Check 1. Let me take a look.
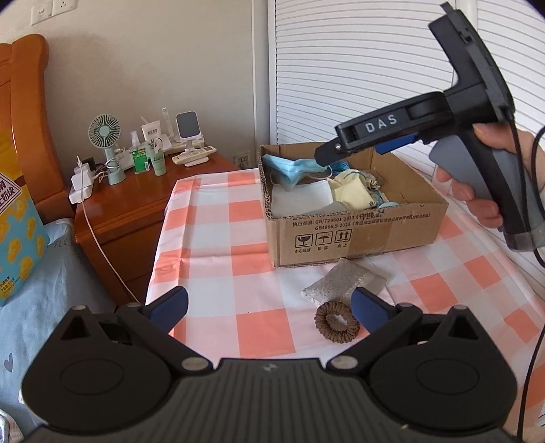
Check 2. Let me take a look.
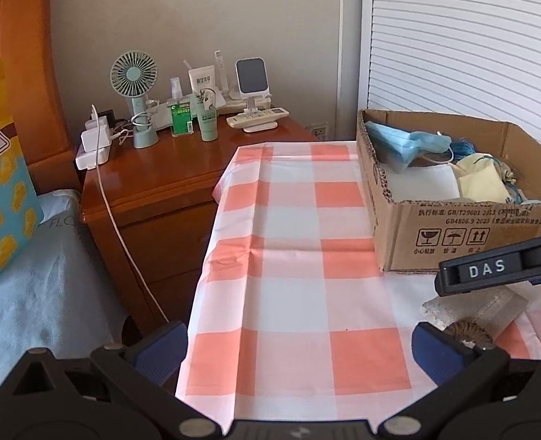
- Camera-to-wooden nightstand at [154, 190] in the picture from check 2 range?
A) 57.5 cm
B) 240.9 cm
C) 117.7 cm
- A
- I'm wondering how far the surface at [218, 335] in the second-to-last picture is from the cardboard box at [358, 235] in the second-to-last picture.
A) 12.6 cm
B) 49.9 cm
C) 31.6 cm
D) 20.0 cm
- D
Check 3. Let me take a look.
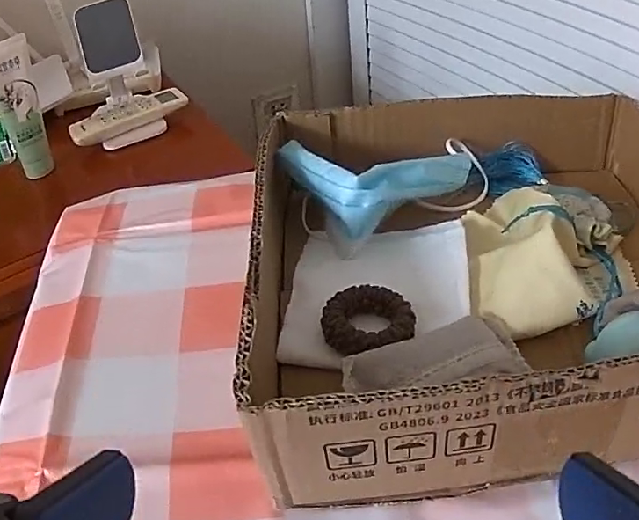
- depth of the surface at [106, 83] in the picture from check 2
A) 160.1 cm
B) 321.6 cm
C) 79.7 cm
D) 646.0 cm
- C
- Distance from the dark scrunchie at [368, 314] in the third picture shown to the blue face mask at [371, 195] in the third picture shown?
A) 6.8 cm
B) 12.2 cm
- A
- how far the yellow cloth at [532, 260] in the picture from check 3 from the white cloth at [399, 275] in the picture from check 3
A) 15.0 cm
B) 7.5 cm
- B
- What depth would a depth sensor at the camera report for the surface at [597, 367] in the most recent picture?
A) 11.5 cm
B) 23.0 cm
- B
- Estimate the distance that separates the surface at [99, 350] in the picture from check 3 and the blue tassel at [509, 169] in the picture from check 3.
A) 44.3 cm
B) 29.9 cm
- B
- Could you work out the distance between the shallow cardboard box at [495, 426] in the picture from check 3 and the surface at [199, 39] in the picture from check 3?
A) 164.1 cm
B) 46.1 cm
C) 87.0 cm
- C
